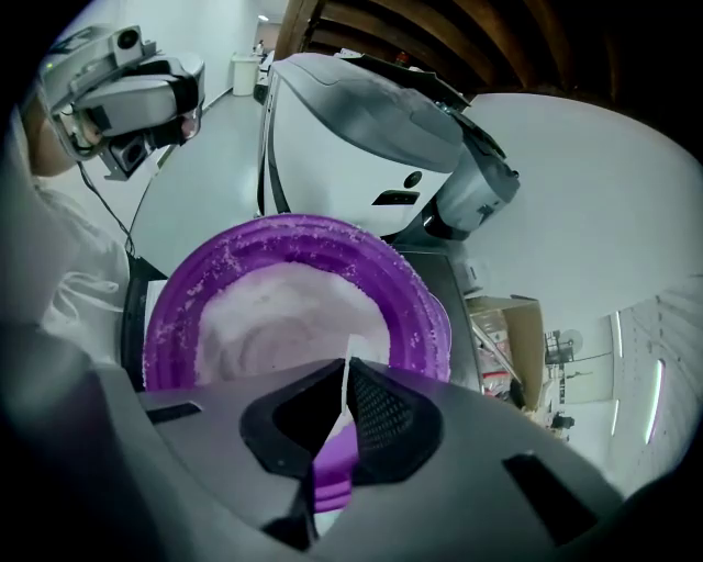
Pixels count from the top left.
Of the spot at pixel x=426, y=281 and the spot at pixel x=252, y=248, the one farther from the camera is the spot at pixel x=426, y=281.
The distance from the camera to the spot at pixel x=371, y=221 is 478 millimetres.
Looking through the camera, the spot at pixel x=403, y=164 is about 304 millimetres away.
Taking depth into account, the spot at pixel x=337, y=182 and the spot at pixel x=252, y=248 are 296 millimetres apart.
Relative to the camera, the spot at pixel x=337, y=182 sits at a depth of 323 millimetres.
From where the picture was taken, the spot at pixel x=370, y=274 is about 132 millimetres away.
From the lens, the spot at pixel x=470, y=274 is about 760 millimetres away.
